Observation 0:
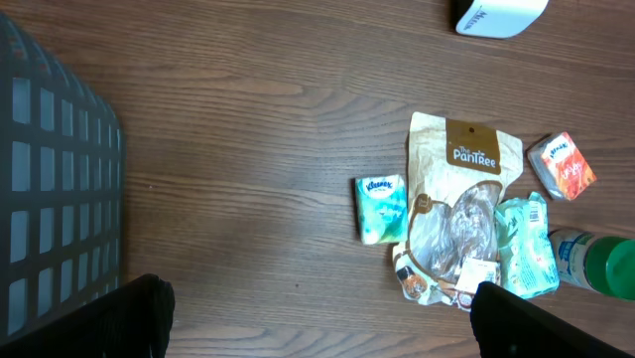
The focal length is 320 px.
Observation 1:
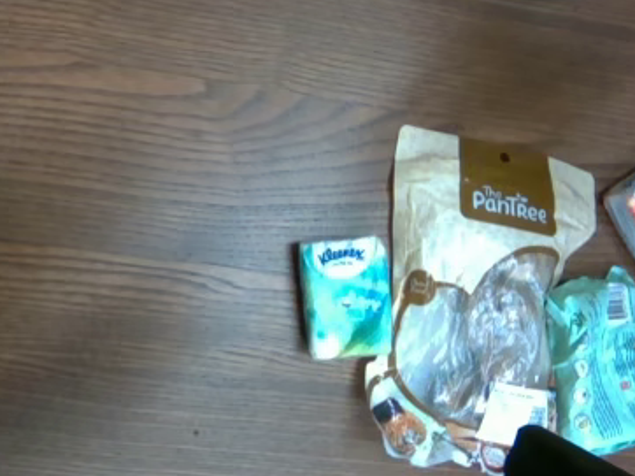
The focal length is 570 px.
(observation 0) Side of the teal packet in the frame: right.
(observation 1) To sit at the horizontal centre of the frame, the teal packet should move left.
